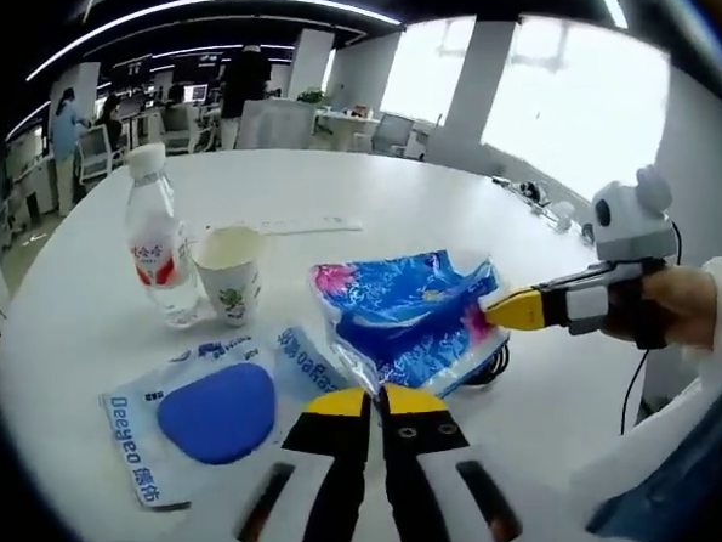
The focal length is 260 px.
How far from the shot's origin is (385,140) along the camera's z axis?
277.6 cm

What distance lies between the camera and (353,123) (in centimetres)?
315.7

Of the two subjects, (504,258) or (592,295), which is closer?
(592,295)

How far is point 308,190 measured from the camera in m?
0.55

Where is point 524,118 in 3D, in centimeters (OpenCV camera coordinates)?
(155.5, -148.7, 176.6)

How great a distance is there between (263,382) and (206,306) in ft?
0.39

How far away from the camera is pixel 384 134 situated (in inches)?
108.73

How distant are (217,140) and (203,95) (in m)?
0.82

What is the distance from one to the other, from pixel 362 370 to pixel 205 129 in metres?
2.99

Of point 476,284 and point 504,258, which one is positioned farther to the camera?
point 504,258

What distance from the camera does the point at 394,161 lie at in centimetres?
100.1

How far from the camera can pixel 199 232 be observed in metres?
0.35

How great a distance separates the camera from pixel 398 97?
3.45 metres

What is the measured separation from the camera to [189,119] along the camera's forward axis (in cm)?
173.9

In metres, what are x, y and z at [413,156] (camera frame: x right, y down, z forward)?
(0.630, -1.421, 2.894)

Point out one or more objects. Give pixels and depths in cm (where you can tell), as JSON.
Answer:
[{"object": "red label", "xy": [154, 252]}, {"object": "white paper cup", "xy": [231, 272], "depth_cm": 19.1}, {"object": "crinkled blue-and-pink plastic bag", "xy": [403, 319], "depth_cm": 13.1}]

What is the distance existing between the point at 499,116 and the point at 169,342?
295.9 cm

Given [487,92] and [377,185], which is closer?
[377,185]
